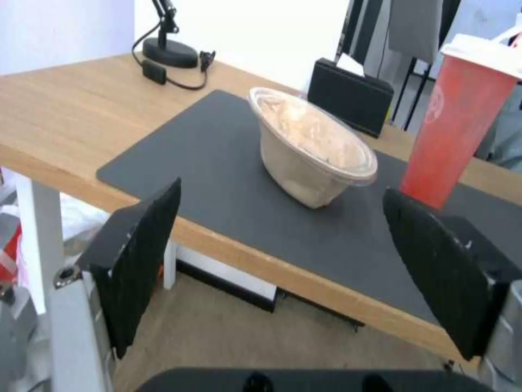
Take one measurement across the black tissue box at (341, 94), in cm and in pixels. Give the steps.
Actual size ~ 19.5 cm
Opposite edges: (310, 83), (387, 112)
Apparent size = sqrt((387 - 310)**2 + (112 - 83)**2) = 82 px
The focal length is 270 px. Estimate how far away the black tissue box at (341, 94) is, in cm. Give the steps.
Distance = focal length * actual size / apparent size = 270 * 19.5 / 82 = 64.2 cm
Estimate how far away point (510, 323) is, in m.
0.071
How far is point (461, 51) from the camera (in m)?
0.294
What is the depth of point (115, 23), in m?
0.932
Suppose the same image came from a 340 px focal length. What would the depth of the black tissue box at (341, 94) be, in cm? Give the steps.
Distance = focal length * actual size / apparent size = 340 * 19.5 / 82 = 80.9 cm
